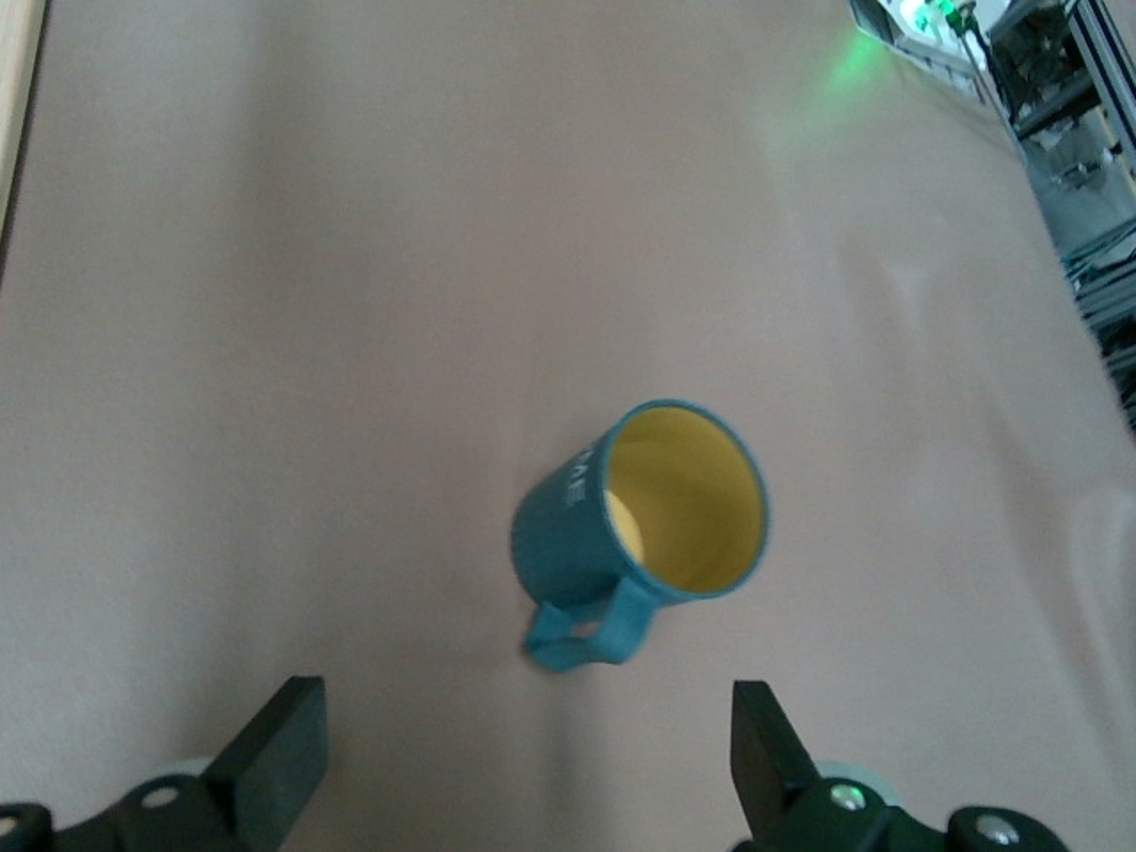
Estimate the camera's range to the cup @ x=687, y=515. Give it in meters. around 0.291 m
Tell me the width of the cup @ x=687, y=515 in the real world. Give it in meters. around 0.064 m
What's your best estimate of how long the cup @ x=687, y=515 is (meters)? around 0.102 m
